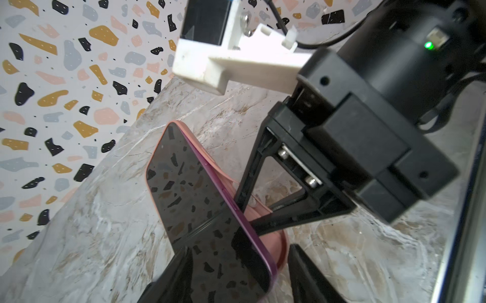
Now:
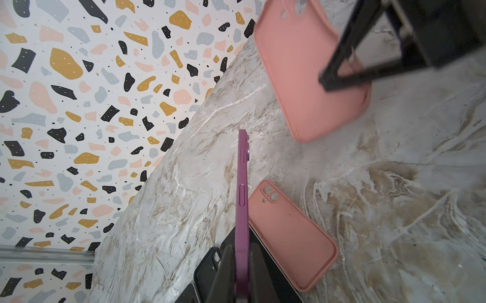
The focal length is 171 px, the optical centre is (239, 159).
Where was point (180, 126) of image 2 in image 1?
[103, 150]
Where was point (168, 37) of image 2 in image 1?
[88, 50]
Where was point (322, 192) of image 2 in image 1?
[261, 196]
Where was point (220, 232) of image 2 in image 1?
[160, 263]
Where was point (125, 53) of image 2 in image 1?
[20, 58]
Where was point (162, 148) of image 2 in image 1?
[77, 178]
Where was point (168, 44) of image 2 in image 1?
[88, 57]
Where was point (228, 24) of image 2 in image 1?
[162, 49]
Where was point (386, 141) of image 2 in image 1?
hidden
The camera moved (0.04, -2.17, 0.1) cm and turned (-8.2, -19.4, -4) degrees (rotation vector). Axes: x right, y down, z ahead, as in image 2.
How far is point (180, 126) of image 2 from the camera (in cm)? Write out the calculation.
In image 1: (103, 150)
Lens distortion: small
With the camera's turn undone = (103, 150) rotated by (8.2, 19.4, 4) degrees = (180, 122)
Parallax in y = 122 - 126 = -4 px, too small to triangulate
Estimated depth ≈ 64.9 cm
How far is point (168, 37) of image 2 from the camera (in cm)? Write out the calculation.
In image 1: (88, 50)
Lens distortion: small, but non-square pixels can throw off triangulation
Estimated depth ≈ 51.4 cm
